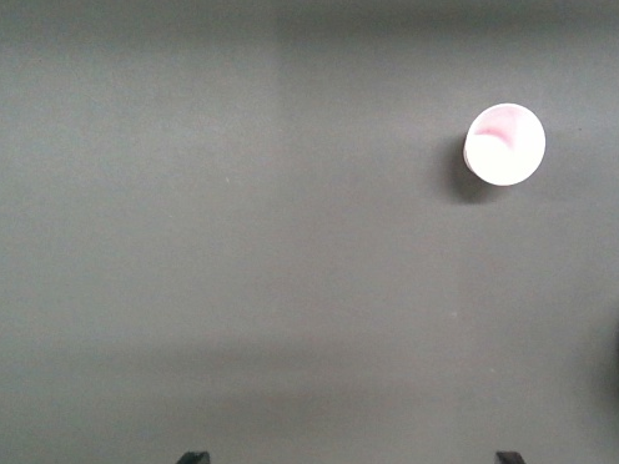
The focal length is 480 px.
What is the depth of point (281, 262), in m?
0.574
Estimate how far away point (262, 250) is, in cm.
57.2
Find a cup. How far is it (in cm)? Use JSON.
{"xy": [506, 140], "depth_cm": 53.0}
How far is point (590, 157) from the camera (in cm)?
54.4
